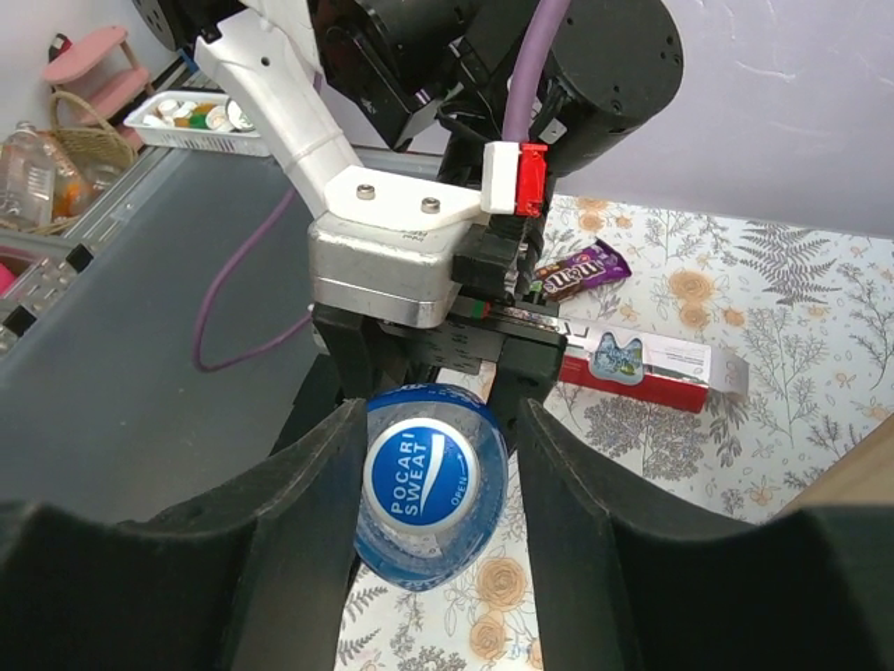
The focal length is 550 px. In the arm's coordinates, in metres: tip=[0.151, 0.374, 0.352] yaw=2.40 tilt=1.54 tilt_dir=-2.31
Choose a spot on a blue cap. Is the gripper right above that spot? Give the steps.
Blue cap: at (421, 471)
Going straight down, the gripper lands at: (485, 640)
Error right in the picture ≈ -0.005 m
Error up in the picture ≈ -0.018 m, ignoring height (the point only appears above the landing spot because of the viewpoint)
Picture right, in the arm's axes = (cos(yaw), sin(yaw)) = (cos(2.40), sin(2.40)) = (-0.737, 0.675)
Picture up, in the arm's axes = (-sin(yaw), cos(yaw)) = (-0.675, -0.737)
Move = error right × picture right + error up × picture up = -0.005 × (-0.737, 0.675) + (-0.018) × (-0.675, -0.737) = (0.016, 0.010) m
Target = tip + move = (0.151, 0.374) + (0.016, 0.010) = (0.167, 0.384) m
Length of the move = √(0.016² + 0.010²) = 0.019 m
Lined up (within 0.02 m)? 0.019 < 0.02, so yes
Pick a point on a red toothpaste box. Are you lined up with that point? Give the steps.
Red toothpaste box: at (647, 366)
Going straight down, the gripper lands at: (485, 640)
Error right in the picture ≈ 0.154 m
Error up in the picture ≈ 0.208 m
Picture right, in the arm's axes = (cos(yaw), sin(yaw)) = (cos(2.40), sin(2.40)) = (-0.737, 0.675)
Picture up, in the arm's axes = (-sin(yaw), cos(yaw)) = (-0.675, -0.737)
Move = error right × picture right + error up × picture up = 0.154 × (-0.737, 0.675) + 0.208 × (-0.675, -0.737) = (-0.254, -0.049) m
Target = tip + move = (0.151, 0.374) + (-0.254, -0.049) = (-0.103, 0.325) m
Length of the move = √((-0.254)² + (-0.049)²) = 0.259 m
Lined up (within 0.02 m)? 0.259 ≥ 0.02, so no
